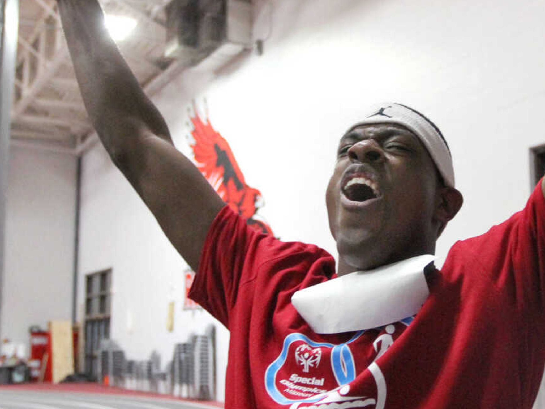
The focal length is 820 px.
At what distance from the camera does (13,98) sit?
25.3 meters

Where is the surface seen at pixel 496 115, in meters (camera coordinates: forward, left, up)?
(9.75, -2.72, 1.08)

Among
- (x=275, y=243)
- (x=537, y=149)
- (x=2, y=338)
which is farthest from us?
(x=2, y=338)

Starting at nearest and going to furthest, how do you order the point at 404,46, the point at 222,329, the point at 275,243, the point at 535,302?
the point at 535,302 → the point at 275,243 → the point at 404,46 → the point at 222,329

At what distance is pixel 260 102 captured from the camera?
51.1 ft

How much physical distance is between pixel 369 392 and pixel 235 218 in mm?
570

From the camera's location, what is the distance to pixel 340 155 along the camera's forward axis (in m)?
1.64

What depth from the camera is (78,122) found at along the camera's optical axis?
26.3 m

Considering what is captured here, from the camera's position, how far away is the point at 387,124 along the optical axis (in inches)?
61.0

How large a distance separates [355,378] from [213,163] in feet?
52.5

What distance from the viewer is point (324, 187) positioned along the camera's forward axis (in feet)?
42.2

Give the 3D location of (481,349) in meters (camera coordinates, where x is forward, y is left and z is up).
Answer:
(1.22, -0.31, -0.22)

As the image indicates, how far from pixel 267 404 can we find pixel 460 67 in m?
9.59

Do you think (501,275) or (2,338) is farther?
(2,338)

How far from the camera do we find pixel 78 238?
90.2 feet

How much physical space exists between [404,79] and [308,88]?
2.78 metres

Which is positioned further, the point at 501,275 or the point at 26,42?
the point at 26,42

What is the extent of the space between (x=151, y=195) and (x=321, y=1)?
1257cm

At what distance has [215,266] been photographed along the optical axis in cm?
165

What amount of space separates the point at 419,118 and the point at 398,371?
53cm

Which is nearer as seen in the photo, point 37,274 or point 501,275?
point 501,275

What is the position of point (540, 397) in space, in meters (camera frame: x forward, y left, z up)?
(9.22, -3.07, -2.21)

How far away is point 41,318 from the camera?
1066 inches
